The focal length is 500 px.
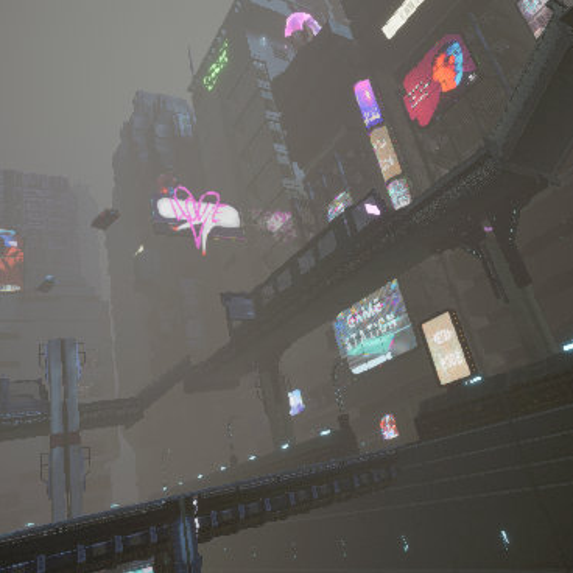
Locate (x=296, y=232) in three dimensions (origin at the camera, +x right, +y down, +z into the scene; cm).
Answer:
(146, -726, 6532)

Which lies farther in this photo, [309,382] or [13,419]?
[309,382]

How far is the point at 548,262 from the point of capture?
31.9 m

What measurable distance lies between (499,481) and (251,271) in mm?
53966

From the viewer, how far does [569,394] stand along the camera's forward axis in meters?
20.9

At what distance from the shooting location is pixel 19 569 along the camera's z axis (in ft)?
58.9

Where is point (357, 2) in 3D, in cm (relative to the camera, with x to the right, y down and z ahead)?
(713, -2839, 4800)

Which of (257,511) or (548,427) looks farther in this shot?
(257,511)

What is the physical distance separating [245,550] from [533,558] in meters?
27.3

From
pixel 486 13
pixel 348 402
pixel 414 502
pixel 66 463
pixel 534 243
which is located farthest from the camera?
pixel 348 402

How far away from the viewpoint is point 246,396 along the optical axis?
72.8m

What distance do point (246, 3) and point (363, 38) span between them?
37644mm

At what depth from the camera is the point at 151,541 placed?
20.3 metres

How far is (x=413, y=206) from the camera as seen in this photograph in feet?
91.4

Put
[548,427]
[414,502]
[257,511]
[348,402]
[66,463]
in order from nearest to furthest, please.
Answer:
1. [548,427]
2. [257,511]
3. [414,502]
4. [66,463]
5. [348,402]

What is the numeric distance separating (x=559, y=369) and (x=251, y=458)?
1239 inches

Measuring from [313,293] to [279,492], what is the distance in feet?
51.0

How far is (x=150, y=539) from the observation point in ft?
66.6

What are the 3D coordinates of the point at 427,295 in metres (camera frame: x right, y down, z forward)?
(11.75, 0.59, 41.10)

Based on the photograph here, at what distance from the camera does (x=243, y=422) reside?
7998cm

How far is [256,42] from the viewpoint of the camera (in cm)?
7737

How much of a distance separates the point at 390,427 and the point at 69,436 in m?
26.7
